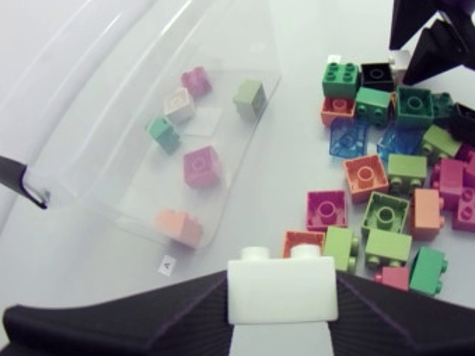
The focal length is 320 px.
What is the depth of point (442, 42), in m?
0.209
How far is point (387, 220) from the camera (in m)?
0.231
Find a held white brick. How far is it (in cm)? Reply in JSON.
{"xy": [282, 285], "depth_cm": 9.2}
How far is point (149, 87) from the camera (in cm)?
14.5
